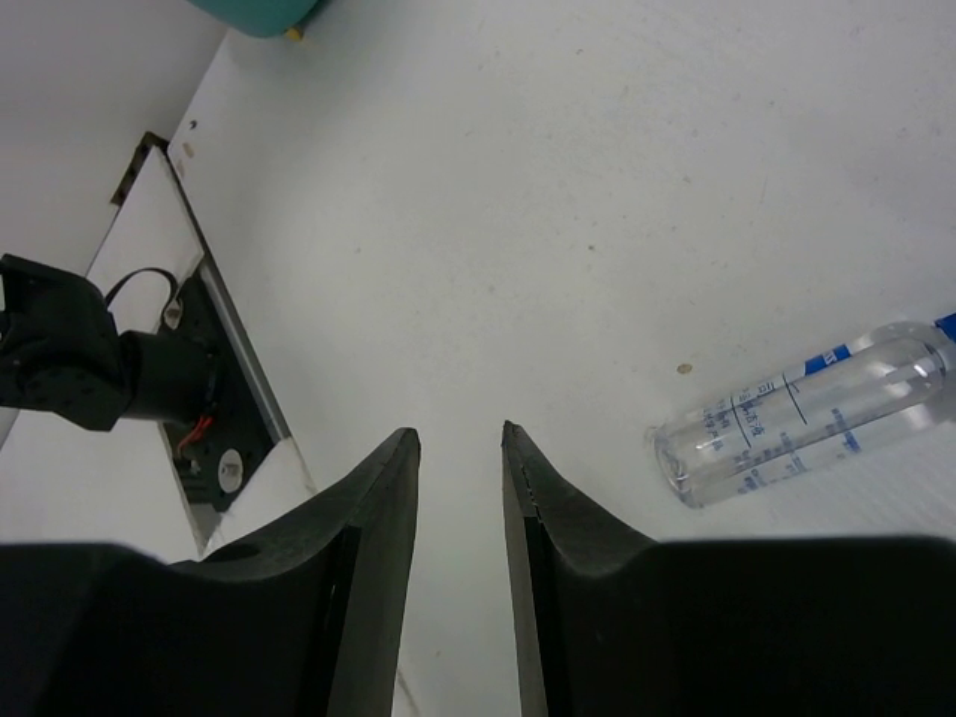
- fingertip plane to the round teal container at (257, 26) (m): 0.37
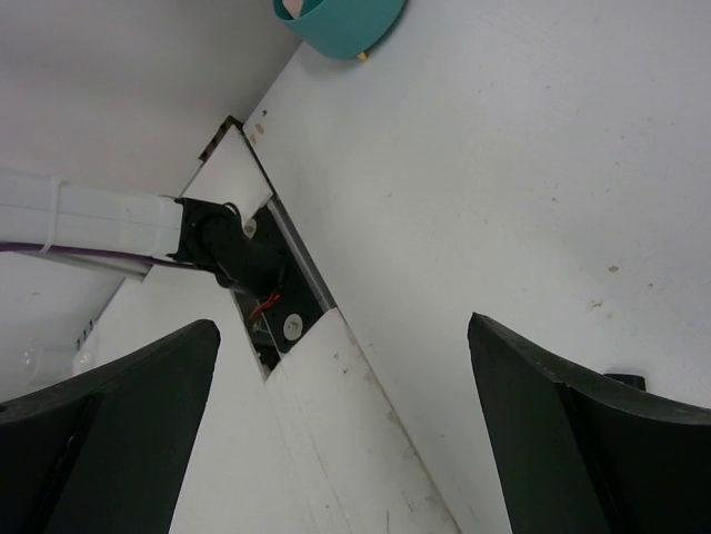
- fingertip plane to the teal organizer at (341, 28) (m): 0.42
